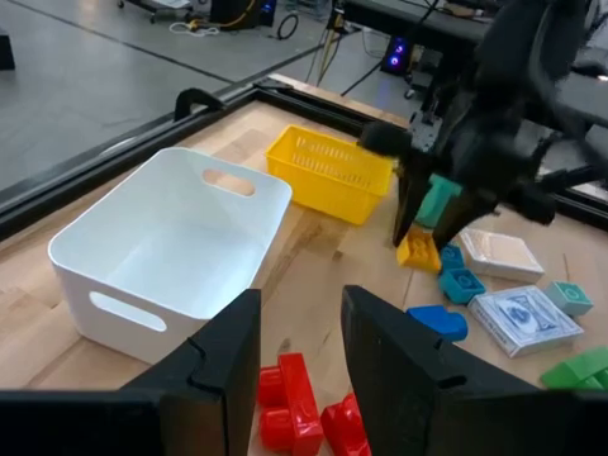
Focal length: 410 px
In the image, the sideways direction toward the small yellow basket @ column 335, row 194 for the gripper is right.
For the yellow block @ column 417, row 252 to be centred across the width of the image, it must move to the left.
